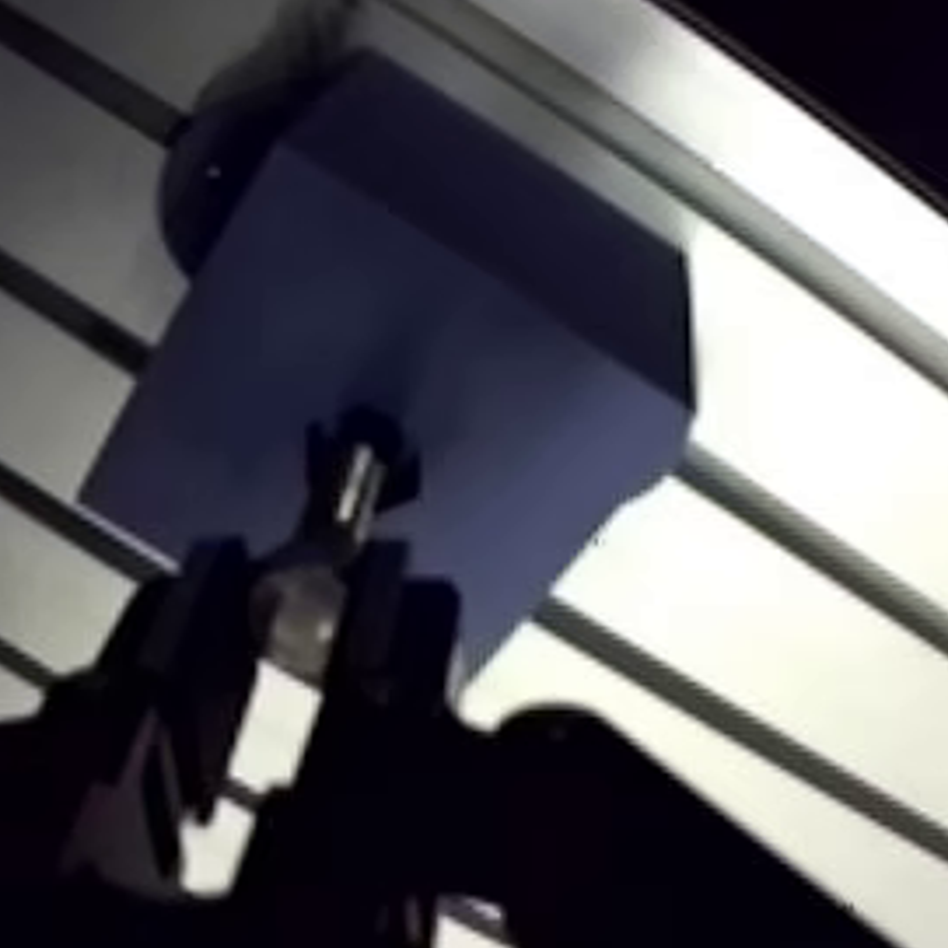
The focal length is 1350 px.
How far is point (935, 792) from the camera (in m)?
0.32
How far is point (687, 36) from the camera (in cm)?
24.1
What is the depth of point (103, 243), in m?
0.27
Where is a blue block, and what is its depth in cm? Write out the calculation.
Pixel: (428, 288)
Edges: (204, 264), (614, 506)
Apparent size = √((614 - 204)² + (506 - 264)²) = 476 px
Real size ≈ 7.3 cm
Depth = focal length · real size / apparent size = 1350 · 7.3 / 476 = 20.7 cm
